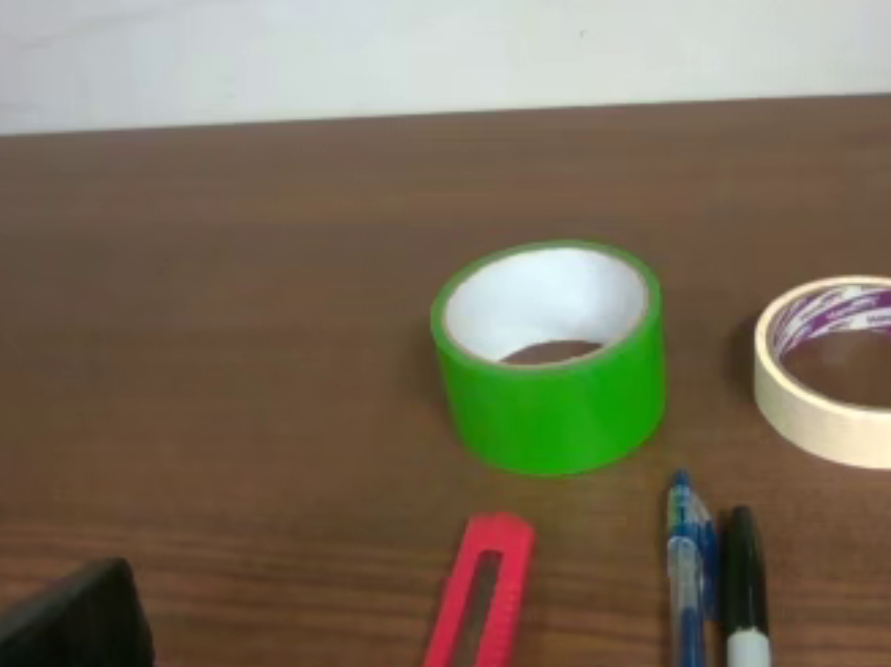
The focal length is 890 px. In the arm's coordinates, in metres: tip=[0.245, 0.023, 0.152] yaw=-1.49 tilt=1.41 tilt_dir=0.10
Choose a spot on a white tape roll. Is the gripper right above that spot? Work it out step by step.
White tape roll: at (859, 434)
Spot straight below the gripper: below the image
Offset right in the image ~ 0.086 m
Offset up in the image ~ 0.176 m
Image right, in the arm's axes = (cos(yaw), sin(yaw)) = (cos(-1.49), sin(-1.49)) = (0.081, -0.997)
Image up, in the arm's axes = (-sin(yaw), cos(yaw)) = (0.997, 0.081)
Move = offset right * image right + offset up * image up = 0.086 * (0.081, -0.997) + 0.176 * (0.997, 0.081) = (0.182, -0.071) m
Target = tip + move = (0.245, 0.023) + (0.182, -0.071) = (0.427, -0.048) m
Distance to move = sqrt(0.182**2 + (-0.071)**2) = 0.195 m
Lined up (within 0.02 m)? 0.195 >= 0.02, so no
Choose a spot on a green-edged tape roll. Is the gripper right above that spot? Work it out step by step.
Green-edged tape roll: at (557, 417)
Spot straight below the gripper: below the image
Offset right in the image ~ -0.022 m
Offset up in the image ~ 0.180 m
Image right, in the arm's axes = (cos(yaw), sin(yaw)) = (cos(-1.49), sin(-1.49)) = (0.081, -0.997)
Image up, in the arm's axes = (-sin(yaw), cos(yaw)) = (0.997, 0.081)
Move = offset right * image right + offset up * image up = -0.022 * (0.081, -0.997) + 0.180 * (0.997, 0.081) = (0.178, 0.037) m
Target = tip + move = (0.245, 0.023) + (0.178, 0.037) = (0.423, 0.060) m
Distance to move = sqrt(0.178**2 + 0.037**2) = 0.182 m
Lined up (within 0.02 m)? 0.182 >= 0.02, so no
